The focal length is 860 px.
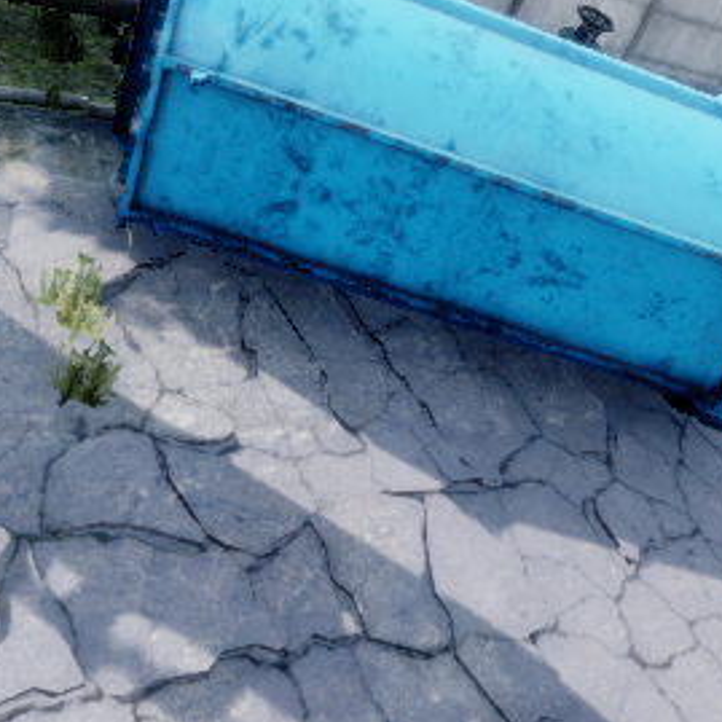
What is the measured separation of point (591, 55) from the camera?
21.4 feet

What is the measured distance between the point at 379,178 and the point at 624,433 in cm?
331

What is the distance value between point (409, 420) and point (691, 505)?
251 cm

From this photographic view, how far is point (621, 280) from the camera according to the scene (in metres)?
6.68

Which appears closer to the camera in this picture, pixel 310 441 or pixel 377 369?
pixel 310 441

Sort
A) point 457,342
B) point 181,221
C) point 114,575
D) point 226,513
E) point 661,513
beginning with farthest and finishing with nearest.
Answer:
1. point 457,342
2. point 661,513
3. point 181,221
4. point 226,513
5. point 114,575

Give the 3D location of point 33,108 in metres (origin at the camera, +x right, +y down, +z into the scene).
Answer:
(-3.27, -2.56, 8.47)

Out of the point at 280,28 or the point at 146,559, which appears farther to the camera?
the point at 280,28

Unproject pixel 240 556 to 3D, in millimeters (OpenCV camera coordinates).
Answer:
(-686, 1078, 5381)

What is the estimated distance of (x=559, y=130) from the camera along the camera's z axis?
6143 mm

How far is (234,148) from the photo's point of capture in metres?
6.17

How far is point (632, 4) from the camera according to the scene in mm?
14536

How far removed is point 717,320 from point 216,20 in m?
4.56

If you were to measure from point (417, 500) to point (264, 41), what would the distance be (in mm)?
3378

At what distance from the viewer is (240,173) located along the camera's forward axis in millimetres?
6308

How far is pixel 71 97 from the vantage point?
861 cm

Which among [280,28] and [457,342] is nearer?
[280,28]

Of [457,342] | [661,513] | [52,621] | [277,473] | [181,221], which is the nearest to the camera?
[52,621]

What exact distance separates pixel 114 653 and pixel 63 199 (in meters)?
4.16

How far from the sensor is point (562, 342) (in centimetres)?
717

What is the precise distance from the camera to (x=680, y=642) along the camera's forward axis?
6.17 meters

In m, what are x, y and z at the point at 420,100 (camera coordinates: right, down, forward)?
(0.43, -1.89, 5.95)

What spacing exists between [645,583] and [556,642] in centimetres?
104
